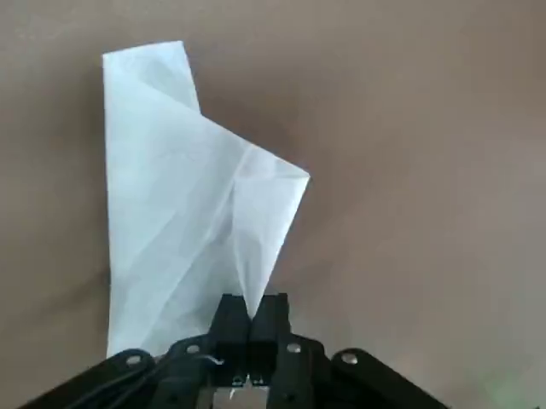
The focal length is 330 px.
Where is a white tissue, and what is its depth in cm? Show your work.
Pixel: (203, 204)
Edges: (108, 199), (301, 196)
Size in pixels = sqrt((301 - 108)^2 + (199 - 196)^2) = 193 px
True size: about 8.4 cm
Distance = focal length * true size / size in pixels = 330 * 8.4 / 193 = 14.4 cm
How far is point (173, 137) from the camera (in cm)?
13.8
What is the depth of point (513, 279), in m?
0.242
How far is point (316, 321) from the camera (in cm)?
20.2
